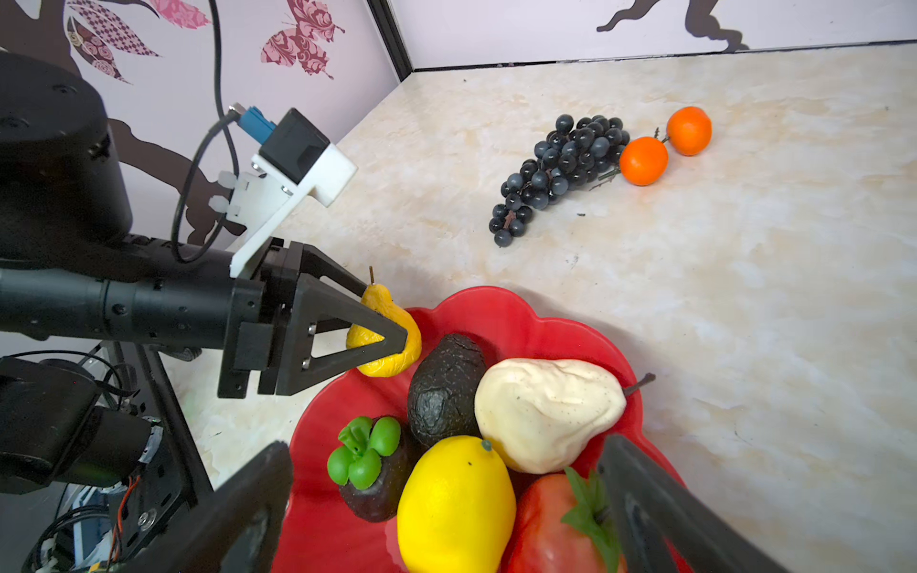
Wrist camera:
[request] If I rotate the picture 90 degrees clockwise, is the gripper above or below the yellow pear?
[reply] Below
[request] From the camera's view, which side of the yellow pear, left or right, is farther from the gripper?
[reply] Left
